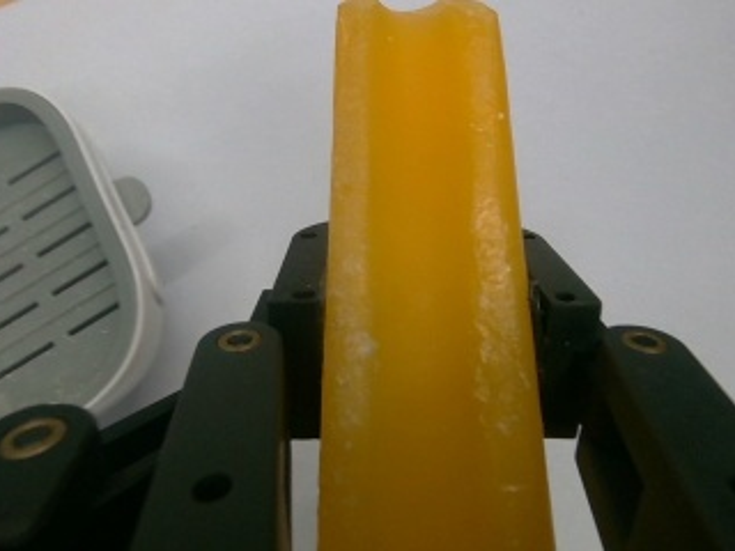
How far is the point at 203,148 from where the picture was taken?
0.789 ft

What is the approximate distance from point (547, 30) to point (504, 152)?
24.3 centimetres

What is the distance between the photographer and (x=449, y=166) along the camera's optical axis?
0.085 meters

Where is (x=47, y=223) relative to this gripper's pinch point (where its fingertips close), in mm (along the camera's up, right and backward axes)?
(14, -125, -78)

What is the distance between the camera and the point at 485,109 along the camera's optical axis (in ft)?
0.294

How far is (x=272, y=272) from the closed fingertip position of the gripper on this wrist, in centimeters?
12.8

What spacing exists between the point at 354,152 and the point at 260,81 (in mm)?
193

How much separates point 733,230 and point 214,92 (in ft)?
0.906

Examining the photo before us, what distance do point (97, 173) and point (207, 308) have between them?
0.070 m

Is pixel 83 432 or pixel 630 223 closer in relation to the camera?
pixel 83 432

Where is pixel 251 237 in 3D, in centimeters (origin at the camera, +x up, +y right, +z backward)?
(1.7, -5.3, -22.9)

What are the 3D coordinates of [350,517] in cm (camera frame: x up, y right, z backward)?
(-3.2, -0.2, -6.5)

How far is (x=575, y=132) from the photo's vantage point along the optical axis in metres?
0.262

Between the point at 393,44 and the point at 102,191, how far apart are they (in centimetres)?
12.6

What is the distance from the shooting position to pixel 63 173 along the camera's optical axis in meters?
0.189

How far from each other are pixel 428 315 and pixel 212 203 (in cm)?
18.1

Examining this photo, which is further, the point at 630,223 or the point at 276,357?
the point at 630,223

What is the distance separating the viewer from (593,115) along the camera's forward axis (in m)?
0.266

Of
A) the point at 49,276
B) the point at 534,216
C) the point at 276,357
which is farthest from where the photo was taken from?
the point at 534,216

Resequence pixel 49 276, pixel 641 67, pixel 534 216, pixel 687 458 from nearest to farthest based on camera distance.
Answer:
pixel 687 458 < pixel 49 276 < pixel 534 216 < pixel 641 67

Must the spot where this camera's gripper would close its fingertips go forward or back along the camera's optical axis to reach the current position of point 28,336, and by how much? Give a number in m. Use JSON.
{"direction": "forward", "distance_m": 0.071}

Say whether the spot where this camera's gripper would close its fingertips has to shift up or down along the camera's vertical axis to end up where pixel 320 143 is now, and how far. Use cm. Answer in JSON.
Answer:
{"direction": "up", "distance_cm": 6.1}

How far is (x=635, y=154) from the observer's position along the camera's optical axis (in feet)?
0.856

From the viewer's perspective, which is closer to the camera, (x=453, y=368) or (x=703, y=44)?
(x=453, y=368)

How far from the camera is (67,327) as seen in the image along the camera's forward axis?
176 millimetres

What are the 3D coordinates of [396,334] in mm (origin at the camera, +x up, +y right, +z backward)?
(-9, 4, -75)

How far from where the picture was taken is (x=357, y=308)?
0.077m
